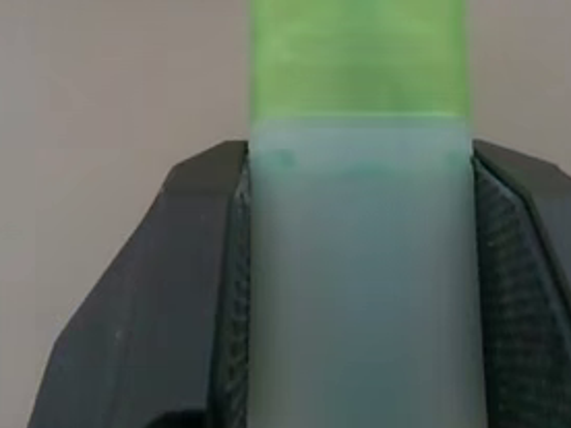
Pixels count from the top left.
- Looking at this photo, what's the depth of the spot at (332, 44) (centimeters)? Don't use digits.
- Nine centimetres
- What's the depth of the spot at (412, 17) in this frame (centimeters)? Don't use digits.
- Nine centimetres
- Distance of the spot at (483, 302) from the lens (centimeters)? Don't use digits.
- Eight centimetres
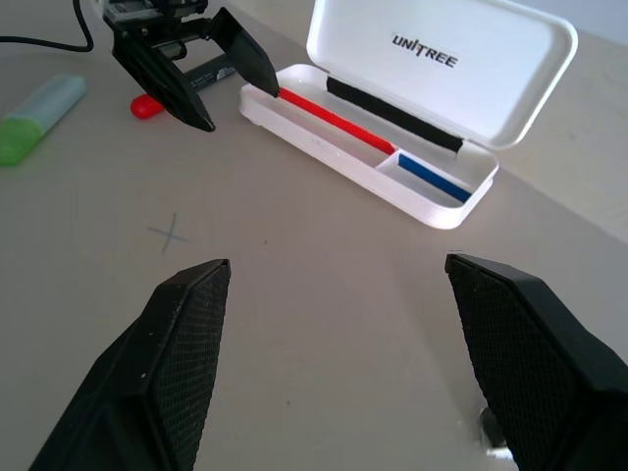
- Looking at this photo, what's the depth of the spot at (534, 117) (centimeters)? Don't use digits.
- Twenty-six centimetres
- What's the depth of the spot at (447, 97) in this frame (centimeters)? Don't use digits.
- Twenty-nine centimetres
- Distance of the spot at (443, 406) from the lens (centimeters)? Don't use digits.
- Eighteen centimetres
